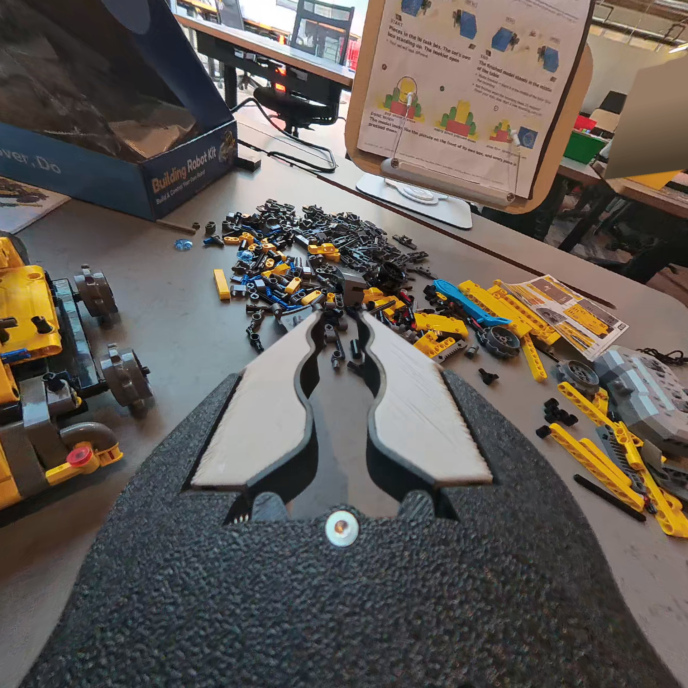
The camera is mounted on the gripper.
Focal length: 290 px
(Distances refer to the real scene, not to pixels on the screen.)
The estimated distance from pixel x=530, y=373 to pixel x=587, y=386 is 5 centimetres.
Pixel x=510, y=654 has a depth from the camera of 4 centimetres.
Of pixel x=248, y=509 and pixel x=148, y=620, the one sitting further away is pixel x=248, y=509.
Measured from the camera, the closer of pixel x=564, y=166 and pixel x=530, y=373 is pixel x=530, y=373.
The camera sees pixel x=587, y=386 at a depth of 27 centimetres.
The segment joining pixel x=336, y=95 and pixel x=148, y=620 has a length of 236 centimetres.
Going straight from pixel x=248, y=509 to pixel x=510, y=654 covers 5 centimetres.
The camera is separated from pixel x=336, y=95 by 179 centimetres.
